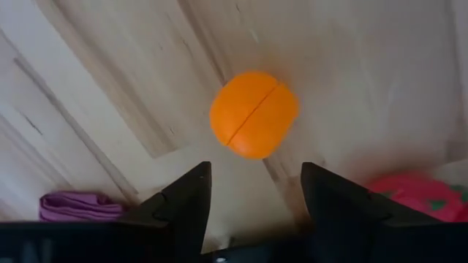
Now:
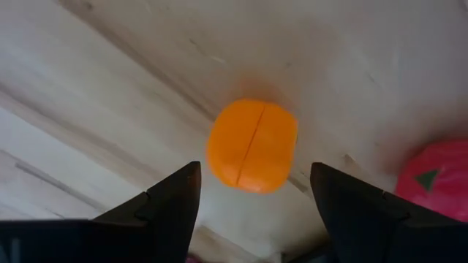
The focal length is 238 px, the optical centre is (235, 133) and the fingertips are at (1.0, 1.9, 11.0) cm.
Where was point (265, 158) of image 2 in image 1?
[265, 124]
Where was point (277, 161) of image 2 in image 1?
[273, 132]
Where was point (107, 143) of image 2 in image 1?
[119, 72]
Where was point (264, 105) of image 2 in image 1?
[276, 83]
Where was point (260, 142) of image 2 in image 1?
[265, 110]
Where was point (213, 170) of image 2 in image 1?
[213, 124]
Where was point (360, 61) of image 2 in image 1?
[365, 80]
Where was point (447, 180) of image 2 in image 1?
[401, 199]
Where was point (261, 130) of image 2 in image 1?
[268, 101]
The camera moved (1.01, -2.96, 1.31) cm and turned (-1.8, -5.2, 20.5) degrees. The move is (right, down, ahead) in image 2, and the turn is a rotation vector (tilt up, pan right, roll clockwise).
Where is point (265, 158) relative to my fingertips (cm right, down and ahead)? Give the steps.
In image 1: (265, 124)
Lens distortion: small
With the camera's turn undone = (265, 124) rotated by (1.8, 5.2, -20.5) degrees = (280, 102)
Parallax in y = 102 − 158 = -56 px
Pixels from centre = 102 − 133 = -31 px
Depth = (focal length × move down − pixels from centre × move ahead) ÷ parallax = (238 × (-2.96) − (-31) × 1.31) ÷ (-56) = (-704.48 − (-40.61)) ÷ (-56) = -663.87 ÷ (-56) = 11.9 cm
Right of the camera = (x − centre x) × depth ÷ focal length = (265 − 235) × 11.9 ÷ 238 = 1.5 cm
Down from the camera = (y − centre y) × depth ÷ focal length = (158 − 133) × 11.9 ÷ 238 = 1.2 cm
Offset = (right, down, depth) − fingertips = (1.5, 1.2, 11.9) − (1.0, 1.9, 11.0) = (0.5, -0.7, 0.9) cm
Would closing now pinch that exact spot? maybe
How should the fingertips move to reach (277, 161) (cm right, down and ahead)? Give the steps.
In image 1: (273, 132)
Lens distortion: small
With the camera's turn undone = (273, 132) rotated by (1.8, 5.2, -20.5) degrees = (291, 107)
Parallax in y = 107 − 161 = -54 px
Pixels from centre = 107 − 133 = -26 px
Depth = (focal length × move down − pixels from centre × move ahead) ÷ parallax = (238 × (-2.96) − (-26) × 1.31) ÷ (-54) = (-704.48 − (-34.06)) ÷ (-54) = -670.42 ÷ (-54) = 12.4 cm
Right of the camera = (x − centre x) × depth ÷ focal length = (277 − 235) × 12.4 ÷ 238 = 2.2 cm
Down from the camera = (y − centre y) × depth ÷ focal length = (161 − 133) × 12.4 ÷ 238 = 1.5 cm
Offset = (right, down, depth) − fingertips = (2.2, 1.5, 12.4) − (1.0, 1.9, 11.0) = (1.2, -0.4, 1.4) cm
Would closing now pinch that exact spot? no
